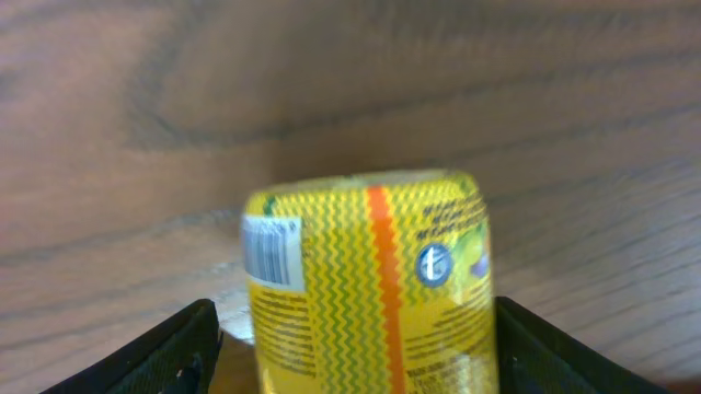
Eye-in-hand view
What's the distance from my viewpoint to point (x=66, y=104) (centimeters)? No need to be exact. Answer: 12 cm
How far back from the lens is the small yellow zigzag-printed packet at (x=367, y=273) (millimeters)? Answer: 67 mm
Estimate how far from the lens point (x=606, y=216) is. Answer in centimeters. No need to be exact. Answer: 11 cm
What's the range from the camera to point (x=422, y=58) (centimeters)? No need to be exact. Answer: 11 cm
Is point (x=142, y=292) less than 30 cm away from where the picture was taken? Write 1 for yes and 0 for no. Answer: 1
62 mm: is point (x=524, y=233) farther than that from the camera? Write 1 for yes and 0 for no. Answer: 1
